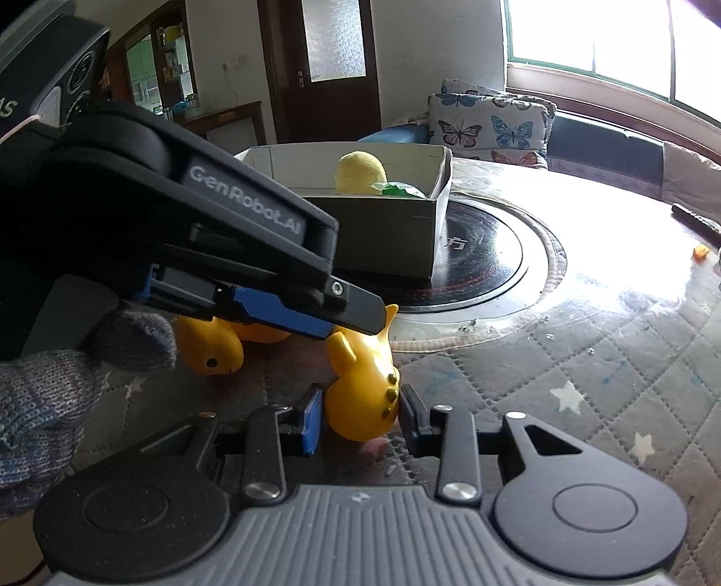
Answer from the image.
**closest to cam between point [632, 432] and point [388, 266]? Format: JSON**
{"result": "point [632, 432]"}

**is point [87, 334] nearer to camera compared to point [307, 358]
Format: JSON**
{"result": true}

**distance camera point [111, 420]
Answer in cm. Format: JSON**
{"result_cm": 17.3}

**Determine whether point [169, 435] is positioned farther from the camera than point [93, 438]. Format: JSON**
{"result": false}

